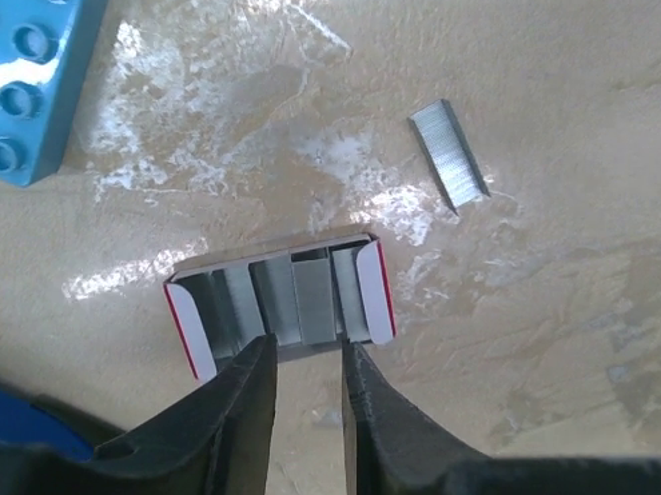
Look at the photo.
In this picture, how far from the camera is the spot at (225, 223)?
17.6 centimetres.
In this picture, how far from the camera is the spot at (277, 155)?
16.9 centimetres.
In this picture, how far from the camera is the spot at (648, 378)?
21.0 centimetres.
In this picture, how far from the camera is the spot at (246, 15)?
15.5 centimetres.
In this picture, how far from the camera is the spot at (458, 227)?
18.2 centimetres.
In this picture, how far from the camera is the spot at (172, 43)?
15.6 centimetres.
